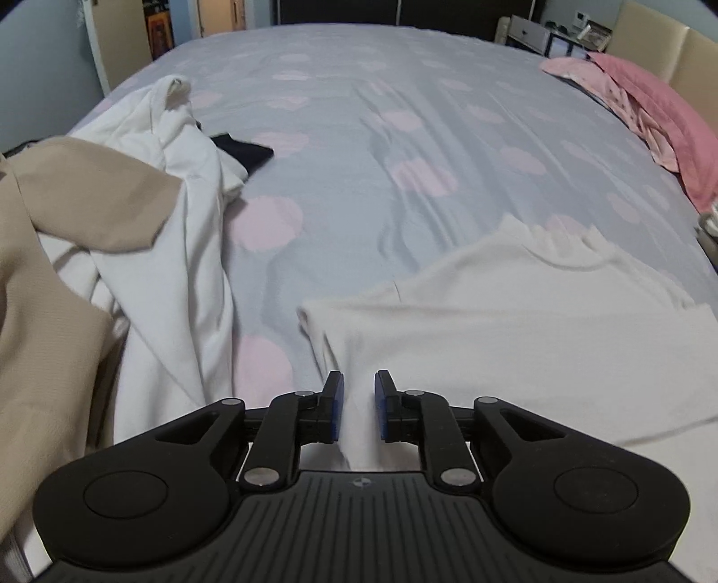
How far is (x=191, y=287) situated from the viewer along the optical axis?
0.570ft

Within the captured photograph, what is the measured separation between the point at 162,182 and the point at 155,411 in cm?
16.5

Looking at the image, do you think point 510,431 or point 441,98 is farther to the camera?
point 441,98

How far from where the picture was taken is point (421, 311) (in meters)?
0.205

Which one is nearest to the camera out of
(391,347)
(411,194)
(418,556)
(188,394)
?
(418,556)

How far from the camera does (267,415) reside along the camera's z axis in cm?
8.6

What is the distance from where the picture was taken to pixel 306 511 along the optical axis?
50 millimetres

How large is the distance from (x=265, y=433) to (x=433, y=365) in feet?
0.421

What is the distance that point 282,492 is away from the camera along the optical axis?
5.4cm

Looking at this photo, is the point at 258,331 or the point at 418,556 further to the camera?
the point at 258,331

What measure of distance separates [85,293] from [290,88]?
48.3 centimetres

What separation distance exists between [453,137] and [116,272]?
0.406 meters

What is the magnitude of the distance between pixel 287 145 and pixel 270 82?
0.265m

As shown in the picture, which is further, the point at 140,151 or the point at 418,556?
the point at 140,151

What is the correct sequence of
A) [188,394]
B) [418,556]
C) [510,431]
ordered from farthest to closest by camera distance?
[188,394] > [510,431] > [418,556]

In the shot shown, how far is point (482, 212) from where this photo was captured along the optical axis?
11.84 inches

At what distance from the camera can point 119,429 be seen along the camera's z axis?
12.0cm

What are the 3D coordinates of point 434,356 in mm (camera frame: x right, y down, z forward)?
(43, 36, 189)

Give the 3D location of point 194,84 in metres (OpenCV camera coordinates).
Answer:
(-0.343, -0.438, 0.517)

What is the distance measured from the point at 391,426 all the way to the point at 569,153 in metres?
0.536

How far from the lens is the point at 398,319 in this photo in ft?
0.640

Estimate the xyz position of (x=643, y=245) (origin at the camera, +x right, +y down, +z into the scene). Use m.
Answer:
(0.370, -0.066, 0.311)

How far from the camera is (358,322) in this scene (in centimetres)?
18.8
